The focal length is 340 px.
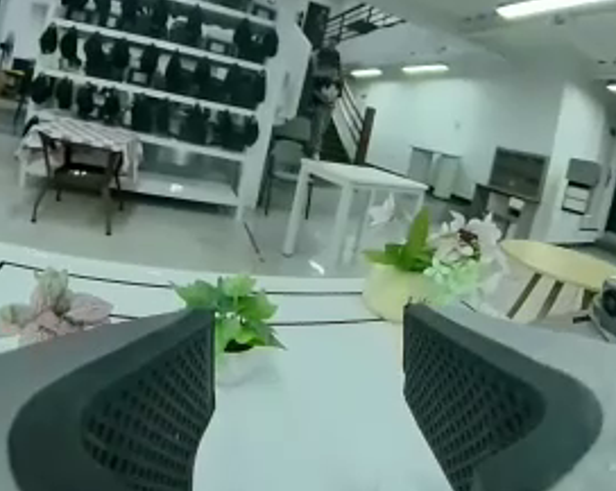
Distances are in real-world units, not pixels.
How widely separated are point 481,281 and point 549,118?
16.063 feet

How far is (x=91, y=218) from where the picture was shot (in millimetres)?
2403

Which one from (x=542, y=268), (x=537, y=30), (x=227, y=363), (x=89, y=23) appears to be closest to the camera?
(x=227, y=363)

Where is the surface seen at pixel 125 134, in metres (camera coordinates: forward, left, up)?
(2.424, 1.455, 0.805)

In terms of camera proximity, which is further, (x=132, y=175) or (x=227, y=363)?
(x=132, y=175)

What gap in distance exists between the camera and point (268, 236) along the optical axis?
3.059m

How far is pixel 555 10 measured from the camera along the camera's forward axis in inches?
94.31

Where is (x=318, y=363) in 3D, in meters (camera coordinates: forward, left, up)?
(0.396, -0.011, -0.133)

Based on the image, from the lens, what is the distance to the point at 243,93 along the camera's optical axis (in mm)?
2802

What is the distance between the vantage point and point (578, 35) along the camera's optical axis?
304.4 centimetres

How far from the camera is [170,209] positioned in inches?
119.69

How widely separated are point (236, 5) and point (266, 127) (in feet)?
4.091

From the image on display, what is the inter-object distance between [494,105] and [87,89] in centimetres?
528.4

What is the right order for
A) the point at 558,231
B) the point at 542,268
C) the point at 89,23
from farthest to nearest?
1. the point at 558,231
2. the point at 89,23
3. the point at 542,268

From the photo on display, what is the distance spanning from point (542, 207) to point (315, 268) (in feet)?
11.698

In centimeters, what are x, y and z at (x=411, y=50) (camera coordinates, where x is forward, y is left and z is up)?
(467.4, -167.6, 301.8)

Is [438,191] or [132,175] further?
[438,191]

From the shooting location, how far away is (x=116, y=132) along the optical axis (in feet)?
7.912

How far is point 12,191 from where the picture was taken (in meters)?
2.321

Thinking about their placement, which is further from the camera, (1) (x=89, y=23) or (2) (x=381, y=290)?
(1) (x=89, y=23)

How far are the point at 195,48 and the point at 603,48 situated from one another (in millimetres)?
5104

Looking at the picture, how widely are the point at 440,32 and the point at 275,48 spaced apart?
8.215 ft

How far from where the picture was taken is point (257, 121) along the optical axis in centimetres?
296.6
